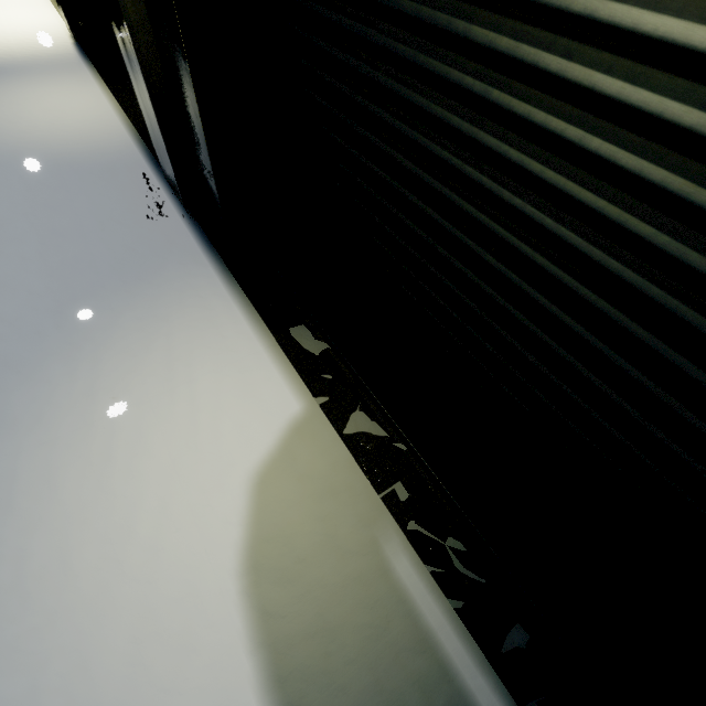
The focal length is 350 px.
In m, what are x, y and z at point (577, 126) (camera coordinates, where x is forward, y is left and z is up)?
(1.11, -0.71, 0.71)

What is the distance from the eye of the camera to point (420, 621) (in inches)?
91.6

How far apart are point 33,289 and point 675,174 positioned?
5.08 meters

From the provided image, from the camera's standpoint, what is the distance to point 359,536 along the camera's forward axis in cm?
259

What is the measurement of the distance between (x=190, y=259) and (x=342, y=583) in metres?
3.74

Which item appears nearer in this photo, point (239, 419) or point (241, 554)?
point (241, 554)

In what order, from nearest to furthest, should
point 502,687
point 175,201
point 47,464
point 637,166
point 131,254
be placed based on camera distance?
1. point 637,166
2. point 502,687
3. point 47,464
4. point 131,254
5. point 175,201

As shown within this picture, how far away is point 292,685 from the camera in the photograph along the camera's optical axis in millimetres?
2090

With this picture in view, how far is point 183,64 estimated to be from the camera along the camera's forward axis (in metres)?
3.04

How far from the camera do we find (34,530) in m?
2.44

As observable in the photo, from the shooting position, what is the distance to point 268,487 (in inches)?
108

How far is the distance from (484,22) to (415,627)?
10.2 ft

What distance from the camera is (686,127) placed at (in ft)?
3.00

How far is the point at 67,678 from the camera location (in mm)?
2027

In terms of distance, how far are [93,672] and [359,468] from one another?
1.99 m

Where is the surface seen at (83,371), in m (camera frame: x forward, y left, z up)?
(3.21, 2.45, -0.17)

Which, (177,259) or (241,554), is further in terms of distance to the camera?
(177,259)

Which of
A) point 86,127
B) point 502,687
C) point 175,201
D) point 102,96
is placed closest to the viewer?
point 502,687

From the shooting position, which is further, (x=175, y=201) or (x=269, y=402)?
(x=175, y=201)

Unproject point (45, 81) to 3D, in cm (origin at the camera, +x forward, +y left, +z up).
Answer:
(698, 608, 538)

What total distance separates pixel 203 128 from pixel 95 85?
20.4ft

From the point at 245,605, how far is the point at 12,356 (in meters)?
3.05

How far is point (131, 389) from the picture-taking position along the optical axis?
314cm
